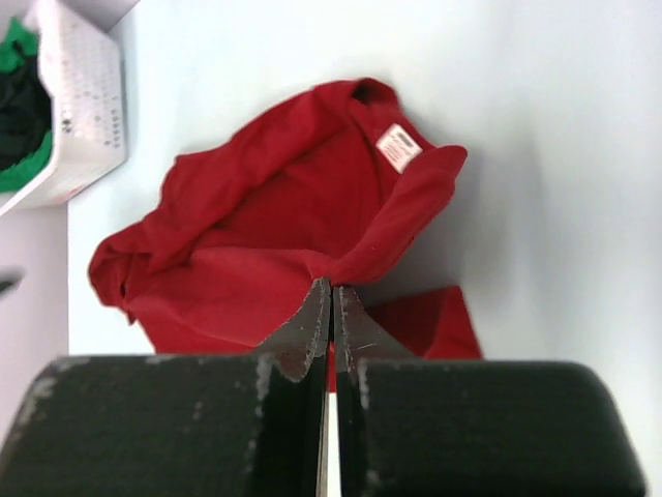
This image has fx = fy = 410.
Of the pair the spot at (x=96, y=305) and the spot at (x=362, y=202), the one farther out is the spot at (x=96, y=305).
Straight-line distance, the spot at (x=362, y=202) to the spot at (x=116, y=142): 43.2 centimeters.
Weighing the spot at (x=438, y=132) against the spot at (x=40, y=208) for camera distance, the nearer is the spot at (x=438, y=132).
